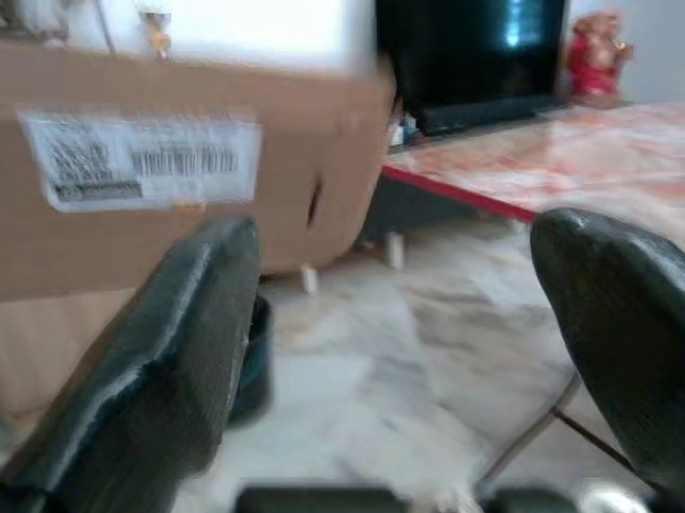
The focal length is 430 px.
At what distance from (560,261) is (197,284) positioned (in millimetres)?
69

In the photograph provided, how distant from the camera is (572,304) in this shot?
0.084 m

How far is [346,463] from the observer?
907 mm

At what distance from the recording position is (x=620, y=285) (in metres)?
0.070

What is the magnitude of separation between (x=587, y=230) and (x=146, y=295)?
7.7 cm

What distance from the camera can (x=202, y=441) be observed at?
68 millimetres

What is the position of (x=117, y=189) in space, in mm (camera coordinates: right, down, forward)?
(-96, -27, 184)

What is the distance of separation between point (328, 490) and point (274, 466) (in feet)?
3.030

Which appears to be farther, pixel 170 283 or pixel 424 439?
pixel 424 439

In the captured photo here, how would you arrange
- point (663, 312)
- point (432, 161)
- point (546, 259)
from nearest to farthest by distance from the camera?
point (663, 312), point (546, 259), point (432, 161)

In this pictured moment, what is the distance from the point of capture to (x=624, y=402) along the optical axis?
0.071 m

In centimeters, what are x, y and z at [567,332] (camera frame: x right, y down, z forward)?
(4.5, 1.6, 8.7)

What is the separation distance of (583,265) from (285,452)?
38.38 inches

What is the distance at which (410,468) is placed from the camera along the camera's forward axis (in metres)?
0.890

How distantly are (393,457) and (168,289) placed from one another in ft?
3.136

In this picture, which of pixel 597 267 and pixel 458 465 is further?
pixel 458 465

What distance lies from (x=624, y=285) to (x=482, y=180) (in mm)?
582

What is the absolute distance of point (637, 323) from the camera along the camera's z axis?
6.7cm

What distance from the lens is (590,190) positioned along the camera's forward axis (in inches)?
22.02

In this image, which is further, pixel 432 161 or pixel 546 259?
pixel 432 161

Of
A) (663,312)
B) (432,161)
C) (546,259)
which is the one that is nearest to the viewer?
(663,312)

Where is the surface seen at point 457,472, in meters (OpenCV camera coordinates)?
(0.234, 0.449, 0.878)

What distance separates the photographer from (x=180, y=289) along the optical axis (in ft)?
0.210
